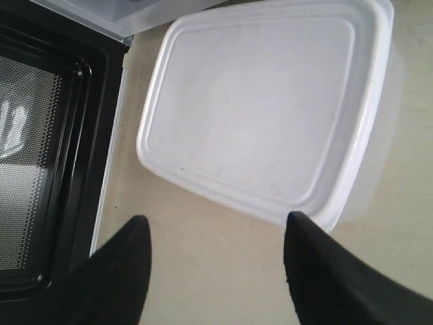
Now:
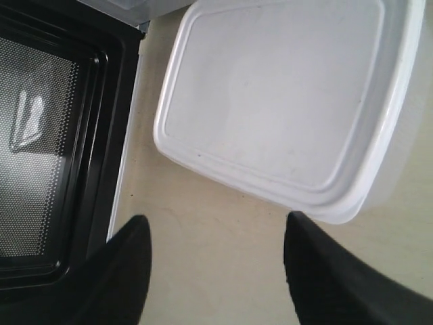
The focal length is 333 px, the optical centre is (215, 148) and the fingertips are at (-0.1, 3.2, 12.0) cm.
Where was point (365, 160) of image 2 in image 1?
[340, 176]
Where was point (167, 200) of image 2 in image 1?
[151, 213]
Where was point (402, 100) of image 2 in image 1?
[372, 119]
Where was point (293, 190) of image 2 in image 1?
[274, 204]
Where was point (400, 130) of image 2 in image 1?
[372, 147]
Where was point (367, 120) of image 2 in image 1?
[341, 137]
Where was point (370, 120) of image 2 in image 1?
[344, 137]
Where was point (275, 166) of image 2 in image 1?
[256, 180]
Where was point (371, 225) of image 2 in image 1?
[350, 237]
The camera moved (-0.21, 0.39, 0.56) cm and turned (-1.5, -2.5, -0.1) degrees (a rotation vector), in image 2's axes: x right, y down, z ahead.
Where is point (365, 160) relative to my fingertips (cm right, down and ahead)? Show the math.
In image 1: (340, 176)
Lens distortion: small
Without the rotation = (340, 176) rotated by (1.5, 2.5, 0.1) degrees = (357, 168)
Parallax in x = 357 - 365 = -8 px, too small to triangulate
Depth: about 16.1 cm
Right of the camera = (x - centre x) * depth / focal length = (365 - 215) * 16.1 / 333 = 7.3 cm
Down from the camera = (y - centre y) * depth / focal length = (160 - 148) * 16.1 / 333 = 0.6 cm
From the fingertips = (right, down, depth) - fingertips = (7.3, 0.6, 16.1) - (-0.1, 3.2, 12.0) = (7.4, -2.6, 4.1) cm
Would the fingertips close on that exact spot? no
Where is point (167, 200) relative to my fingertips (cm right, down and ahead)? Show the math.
In image 1: (151, 213)
Lens distortion: small
Without the rotation = (151, 213) rotated by (1.5, 2.5, 0.1) degrees = (166, 203)
Parallax in y = 203 - 200 = 3 px, too small to triangulate
Depth: about 36.5 cm
Right of the camera = (x - centre x) * depth / focal length = (167 - 215) * 36.5 / 333 = -5.3 cm
Down from the camera = (y - centre y) * depth / focal length = (200 - 148) * 36.5 / 333 = 5.7 cm
From the fingertips = (right, down, depth) - fingertips = (-5.3, 5.7, 36.5) - (-0.1, 3.2, 12.0) = (-5.2, 2.5, 24.5) cm
Would the fingertips close on that exact spot? no
